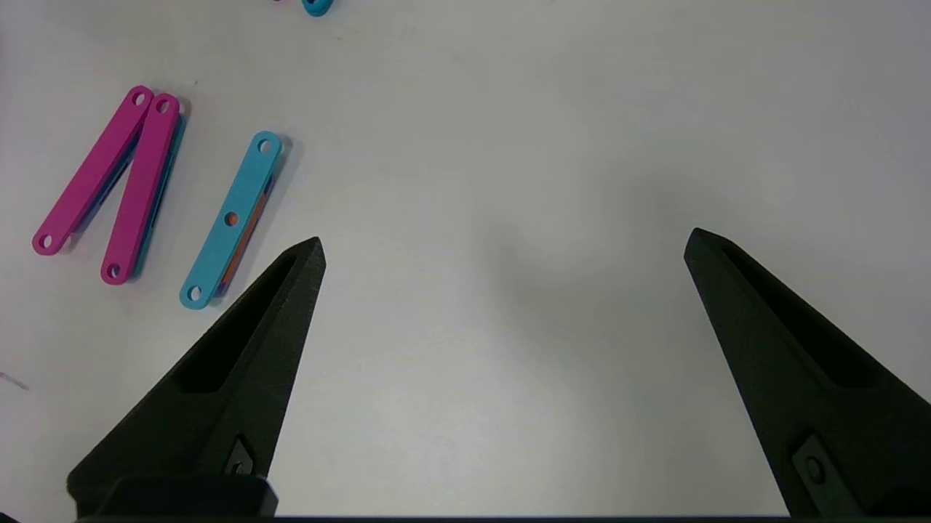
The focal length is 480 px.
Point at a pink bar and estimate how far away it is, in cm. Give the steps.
Pixel: (127, 234)
Endpoints: (113, 284), (169, 94)
Span in the image = sqrt((169 - 113)**2 + (284 - 94)**2) = 198 px
True span ~ 12.8 cm
Distance from the camera = focal length * true span / span in the image = 480 * 12.8 / 198 = 31.0 cm
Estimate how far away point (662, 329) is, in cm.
25.5
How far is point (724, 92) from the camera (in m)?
0.271
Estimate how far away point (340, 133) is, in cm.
30.1
